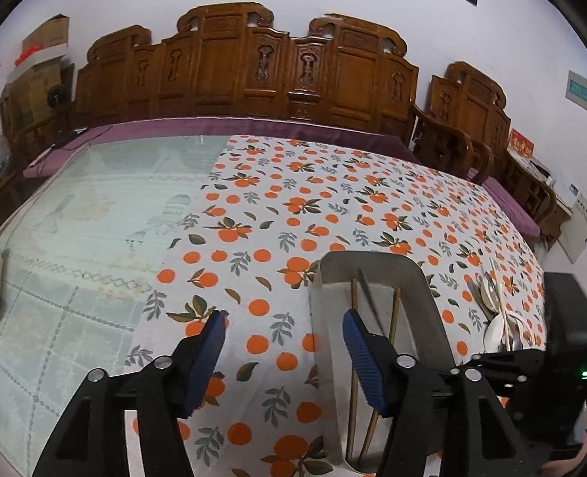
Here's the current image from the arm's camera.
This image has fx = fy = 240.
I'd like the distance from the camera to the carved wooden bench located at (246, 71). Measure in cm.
101.3 centimeters
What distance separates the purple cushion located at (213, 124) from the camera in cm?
99.1 centimeters
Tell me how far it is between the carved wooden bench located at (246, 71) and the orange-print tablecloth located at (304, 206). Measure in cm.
104.5 centimeters
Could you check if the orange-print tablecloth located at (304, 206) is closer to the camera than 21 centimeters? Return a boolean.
false
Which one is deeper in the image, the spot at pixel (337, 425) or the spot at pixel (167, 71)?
the spot at pixel (167, 71)
